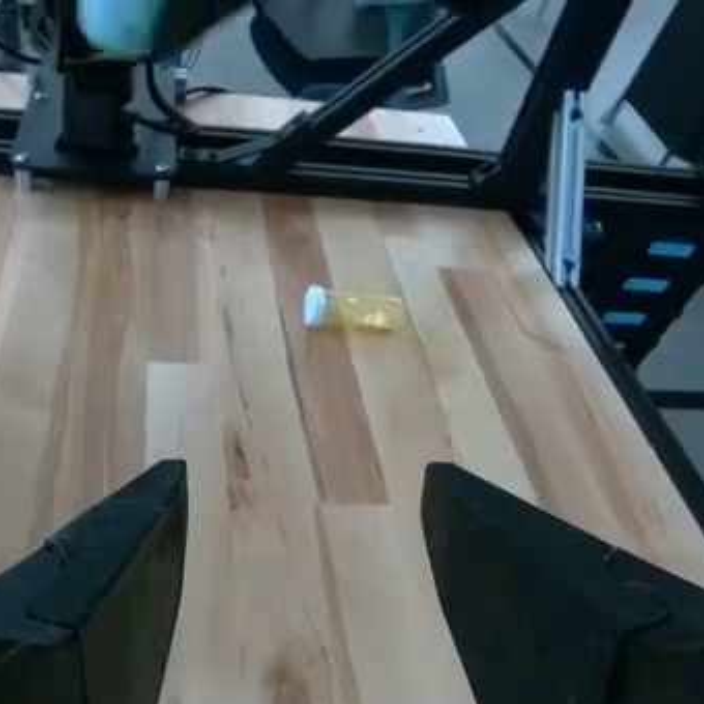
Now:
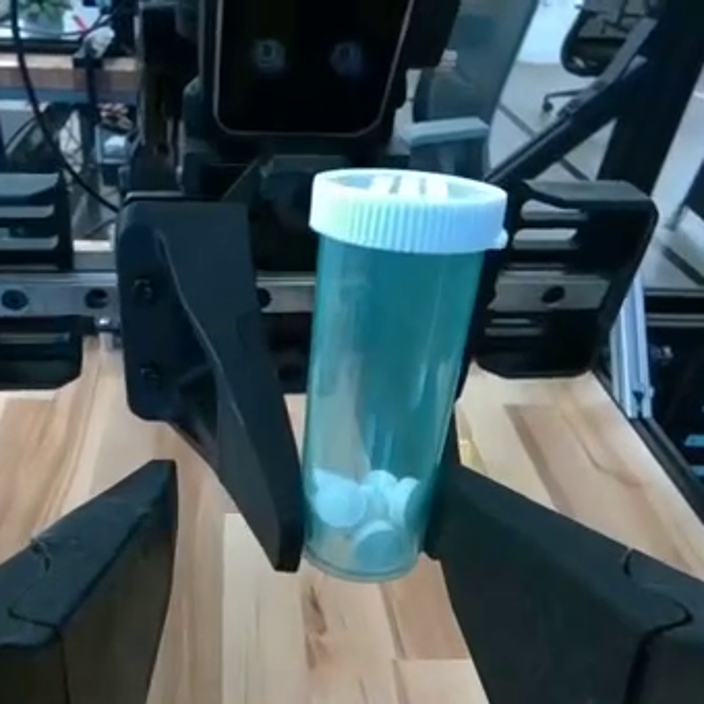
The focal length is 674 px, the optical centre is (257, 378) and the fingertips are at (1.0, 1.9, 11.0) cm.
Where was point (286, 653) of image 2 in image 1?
[209, 495]
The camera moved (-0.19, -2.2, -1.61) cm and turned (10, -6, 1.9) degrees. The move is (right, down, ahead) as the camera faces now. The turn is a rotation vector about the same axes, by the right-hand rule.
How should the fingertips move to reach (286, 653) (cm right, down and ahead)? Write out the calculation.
Match in image 1: (209, 495)
Lens distortion: small
With the camera's turn undone = (209, 495) rotated by (-10, 6, -1.9) degrees = (285, 621)
Disparity in y = 621 - 653 = -32 px
Pixels from centre = 621 - 378 = 243 px
Depth = (focal length * move down - pixels from centre * move ahead) / disparity = (674 * (-2.2) - 243 * (-1.61)) / (-32) = (-1482.8 - (-391.23)) / (-32) = -1091.57 / (-32) = 34.1 cm
Right of the camera = (x - centre x) * depth / focal length = (286 - 257) * 34.1 / 674 = 1.5 cm
Down from the camera = (y - centre y) * depth / focal length = (653 - 378) * 34.1 / 674 = 13.9 cm
From the fingertips = (right, down, depth) - fingertips = (1.5, 13.9, 34.1) - (1.0, 1.9, 11.0) = (0.5, 12.0, 23.1) cm
Between the fingers? no
